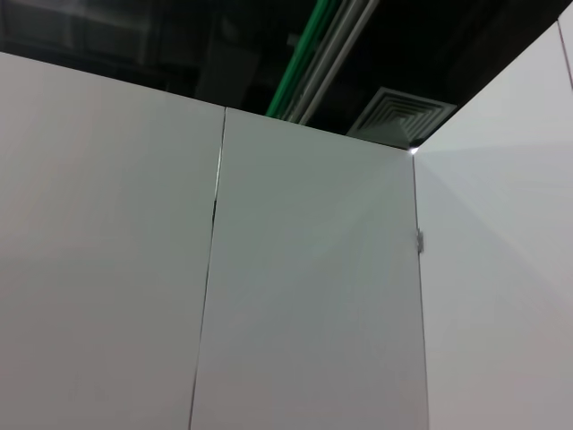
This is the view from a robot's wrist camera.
So how far away from us is the spot at pixel x=323, y=29 in this picture?
9.6 feet.

Work out how far the spot at pixel x=501, y=206 is from the camera's viewpoint.
2.8 feet.

Guess how far the spot at pixel x=389, y=118 is from the lens.
12.3 feet.

